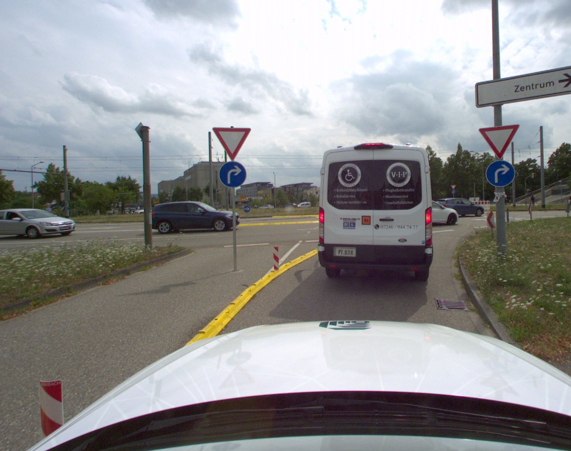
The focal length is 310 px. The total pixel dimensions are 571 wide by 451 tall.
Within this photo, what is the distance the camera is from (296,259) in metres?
7.89

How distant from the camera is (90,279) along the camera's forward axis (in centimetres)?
665

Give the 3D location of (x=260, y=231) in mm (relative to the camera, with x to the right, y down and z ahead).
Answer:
(-1129, 240, 16379)

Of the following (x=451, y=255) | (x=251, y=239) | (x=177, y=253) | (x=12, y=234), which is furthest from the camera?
(x=12, y=234)

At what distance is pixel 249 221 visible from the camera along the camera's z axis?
23.6m

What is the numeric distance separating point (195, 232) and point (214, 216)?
1.23 metres

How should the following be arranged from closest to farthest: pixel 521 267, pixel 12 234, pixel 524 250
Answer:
pixel 521 267 < pixel 524 250 < pixel 12 234

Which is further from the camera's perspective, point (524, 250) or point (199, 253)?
point (199, 253)

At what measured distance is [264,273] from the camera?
6.84m

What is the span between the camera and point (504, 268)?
5.30m

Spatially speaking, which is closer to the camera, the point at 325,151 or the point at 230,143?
the point at 325,151

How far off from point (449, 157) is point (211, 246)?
58.3 meters

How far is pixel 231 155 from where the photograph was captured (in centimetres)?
721

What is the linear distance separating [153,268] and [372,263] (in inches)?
212

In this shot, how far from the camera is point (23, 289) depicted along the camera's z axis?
592 cm

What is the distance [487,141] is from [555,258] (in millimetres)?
2804

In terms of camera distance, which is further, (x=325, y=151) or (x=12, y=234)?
(x=12, y=234)

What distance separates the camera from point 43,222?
58.5 feet

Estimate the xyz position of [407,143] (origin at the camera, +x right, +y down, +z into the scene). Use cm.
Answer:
(208, -138, 492)

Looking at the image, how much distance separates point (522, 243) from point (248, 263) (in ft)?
23.7

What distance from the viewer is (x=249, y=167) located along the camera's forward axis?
7.24m

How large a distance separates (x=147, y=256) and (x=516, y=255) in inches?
354

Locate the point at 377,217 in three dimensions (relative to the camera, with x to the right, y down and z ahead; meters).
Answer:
(1.55, -0.13, 4.99)
